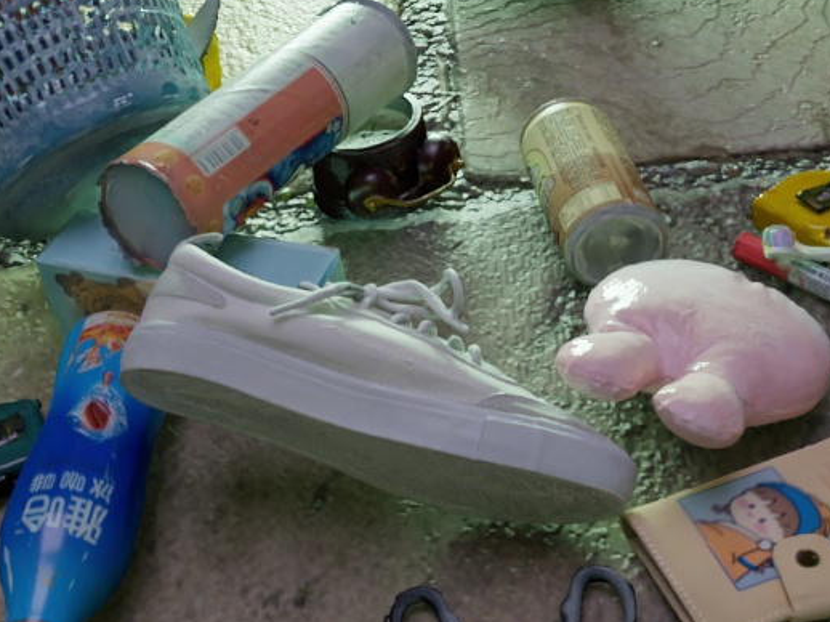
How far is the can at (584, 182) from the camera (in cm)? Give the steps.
Opposite edges: (552, 101), (622, 267)
True size across the line of sight ~ 10.4 cm
Apparent size = sqrt((622 - 552)**2 + (267 - 101)**2) = 180 px
Focal length ~ 1470 px
Distance = focal length * true size / apparent size = 1470 * 10.4 / 180 = 84.9 cm
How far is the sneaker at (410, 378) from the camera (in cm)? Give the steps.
Opposite edges: (150, 291), (635, 466)
True size across the line of sight ~ 24.4 cm
Apparent size = sqrt((635 - 150)**2 + (466 - 291)**2) = 516 px
Distance = focal length * true size / apparent size = 1470 * 24.4 / 516 = 69.5 cm
